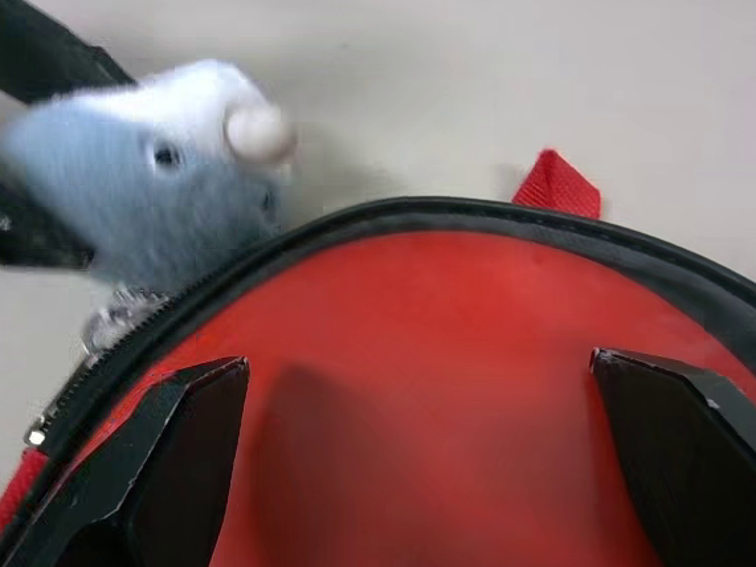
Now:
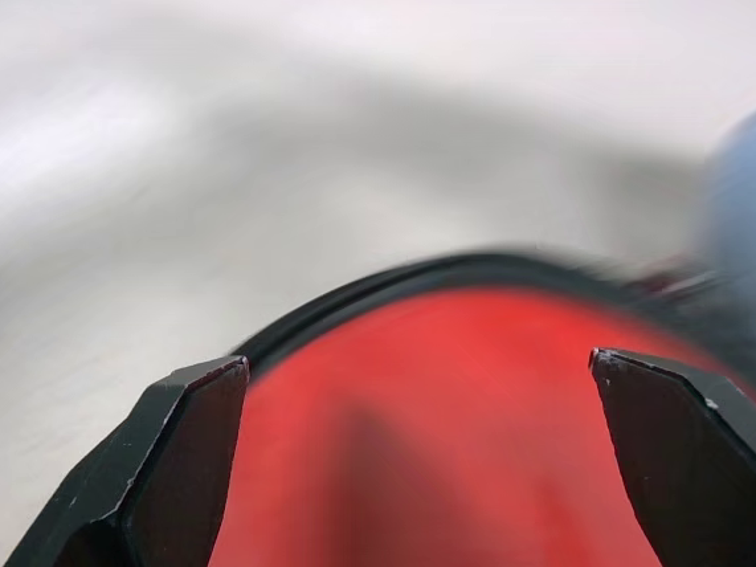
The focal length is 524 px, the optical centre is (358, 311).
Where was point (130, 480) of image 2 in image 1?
on the gripper
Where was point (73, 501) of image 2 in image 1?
on the gripper
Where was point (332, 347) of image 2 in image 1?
[240, 312]
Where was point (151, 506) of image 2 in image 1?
on the gripper
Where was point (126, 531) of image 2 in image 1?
on the gripper
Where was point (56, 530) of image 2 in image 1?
on the gripper
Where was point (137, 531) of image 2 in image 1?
on the gripper
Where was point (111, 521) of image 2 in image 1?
on the gripper
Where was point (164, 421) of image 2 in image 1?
on the gripper
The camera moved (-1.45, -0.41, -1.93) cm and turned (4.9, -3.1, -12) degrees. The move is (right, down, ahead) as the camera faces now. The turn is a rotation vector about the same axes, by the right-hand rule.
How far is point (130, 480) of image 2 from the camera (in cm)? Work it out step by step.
In image 1: it moves with the camera, so can't triangulate
Depth ≈ 6.2 cm
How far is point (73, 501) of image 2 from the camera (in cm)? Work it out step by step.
In image 1: it moves with the camera, so can't triangulate
Depth ≈ 6.0 cm
